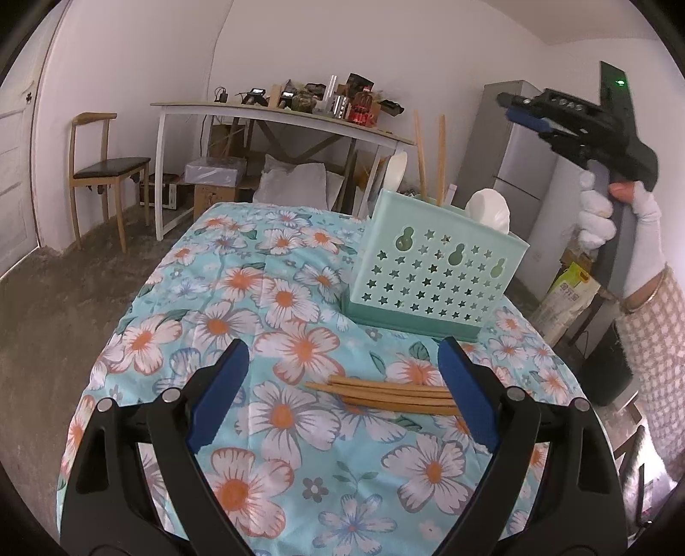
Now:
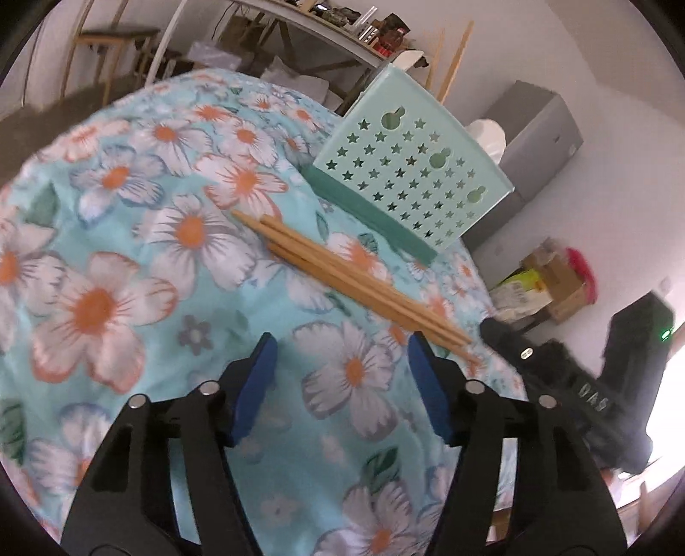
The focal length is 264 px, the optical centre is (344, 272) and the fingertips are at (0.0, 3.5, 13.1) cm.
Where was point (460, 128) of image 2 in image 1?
[465, 220]
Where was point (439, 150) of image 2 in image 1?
[454, 249]
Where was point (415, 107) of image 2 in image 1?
[421, 221]
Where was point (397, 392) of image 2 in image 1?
[470, 471]
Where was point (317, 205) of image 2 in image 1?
[368, 342]
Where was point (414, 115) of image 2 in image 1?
[422, 229]
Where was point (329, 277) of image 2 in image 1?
[397, 405]
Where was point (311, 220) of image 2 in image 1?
[367, 362]
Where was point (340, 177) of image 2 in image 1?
[377, 304]
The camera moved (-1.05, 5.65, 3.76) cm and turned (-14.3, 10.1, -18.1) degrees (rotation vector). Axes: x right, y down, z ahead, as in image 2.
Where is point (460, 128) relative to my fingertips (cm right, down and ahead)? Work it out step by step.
Same point in image 1: (465, 220)
Lens distortion: too large to triangulate
Depth by eye ≈ 19.4 cm
Right of the camera ≈ 10.4 cm
Down from the camera ≈ -13.0 cm
Offset = (right, down, depth) - fingertips = (10.4, -13.0, 19.4) - (0.0, 3.5, 13.1) = (10.4, -16.5, 6.3) cm
Between the fingers? no
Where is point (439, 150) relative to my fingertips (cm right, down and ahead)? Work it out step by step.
Same point in image 1: (454, 249)
Lens distortion: too large to triangulate
Depth by eye ≈ 21.2 cm
Right of the camera ≈ 8.8 cm
Down from the camera ≈ -11.2 cm
Offset = (right, down, depth) - fingertips = (8.8, -11.2, 21.2) - (0.0, 3.5, 13.1) = (8.8, -14.7, 8.1) cm
Between the fingers? no
